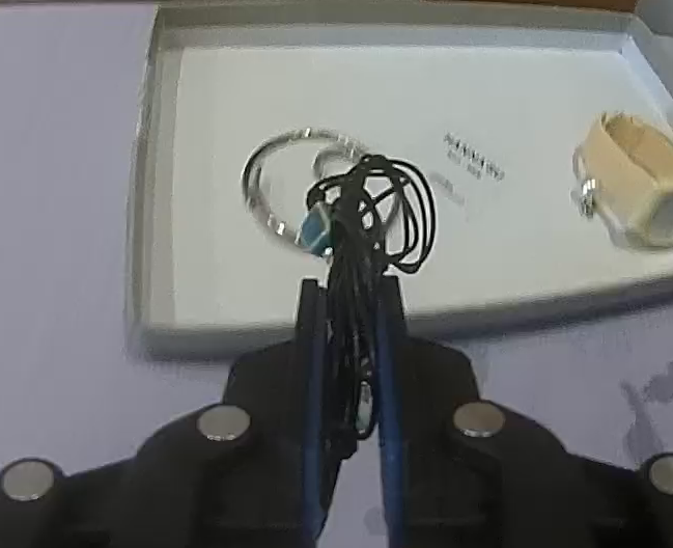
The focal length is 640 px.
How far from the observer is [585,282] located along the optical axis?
0.270 meters

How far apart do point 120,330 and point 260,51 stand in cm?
17.8

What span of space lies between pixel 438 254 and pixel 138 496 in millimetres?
216

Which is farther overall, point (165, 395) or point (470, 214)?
point (470, 214)

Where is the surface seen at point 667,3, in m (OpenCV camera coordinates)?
(0.256, -0.196, 0.408)

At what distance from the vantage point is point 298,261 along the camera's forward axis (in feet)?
0.853

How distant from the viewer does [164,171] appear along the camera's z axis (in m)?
0.278

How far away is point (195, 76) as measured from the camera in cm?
31.6

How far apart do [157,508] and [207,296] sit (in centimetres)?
18.5

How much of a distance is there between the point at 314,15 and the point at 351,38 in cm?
2.6

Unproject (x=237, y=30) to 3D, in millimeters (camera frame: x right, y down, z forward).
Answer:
(-54, -130, 323)

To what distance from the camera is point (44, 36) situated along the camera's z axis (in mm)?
324

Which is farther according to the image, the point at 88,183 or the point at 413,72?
the point at 413,72

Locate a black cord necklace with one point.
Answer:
(372, 209)

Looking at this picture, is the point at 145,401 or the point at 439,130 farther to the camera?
the point at 439,130

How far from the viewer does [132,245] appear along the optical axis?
0.223 metres

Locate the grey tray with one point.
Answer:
[155,131]

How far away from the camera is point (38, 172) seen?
0.271m

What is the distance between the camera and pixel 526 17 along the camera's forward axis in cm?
34.4
